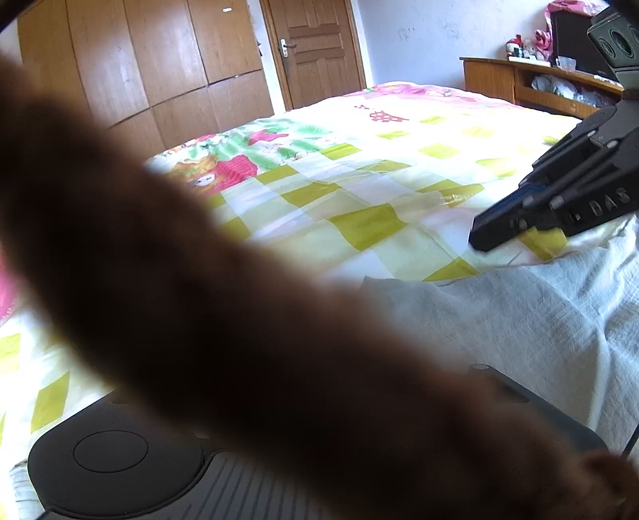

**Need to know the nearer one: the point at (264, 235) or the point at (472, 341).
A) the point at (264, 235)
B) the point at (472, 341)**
B

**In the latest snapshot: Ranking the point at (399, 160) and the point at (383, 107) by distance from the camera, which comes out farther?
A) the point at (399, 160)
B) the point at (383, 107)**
B

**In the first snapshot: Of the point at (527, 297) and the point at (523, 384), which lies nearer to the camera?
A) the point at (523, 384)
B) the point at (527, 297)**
A

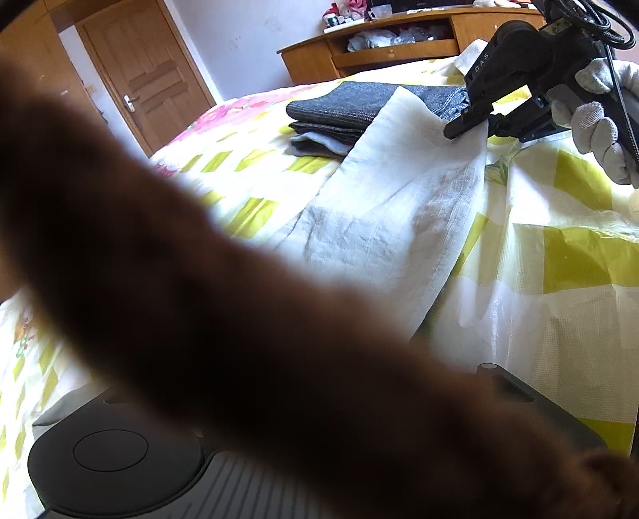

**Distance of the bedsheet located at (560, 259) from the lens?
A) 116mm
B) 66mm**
A

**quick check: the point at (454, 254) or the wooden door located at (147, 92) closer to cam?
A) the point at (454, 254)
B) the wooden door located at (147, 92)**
A

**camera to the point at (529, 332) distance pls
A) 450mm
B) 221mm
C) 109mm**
C

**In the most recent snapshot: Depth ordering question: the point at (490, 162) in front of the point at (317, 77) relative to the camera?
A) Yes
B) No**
A

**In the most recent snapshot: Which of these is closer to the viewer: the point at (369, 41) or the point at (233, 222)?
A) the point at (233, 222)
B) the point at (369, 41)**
A

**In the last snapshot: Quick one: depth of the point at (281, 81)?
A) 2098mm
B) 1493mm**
A

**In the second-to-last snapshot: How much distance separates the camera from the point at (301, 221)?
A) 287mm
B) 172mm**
A

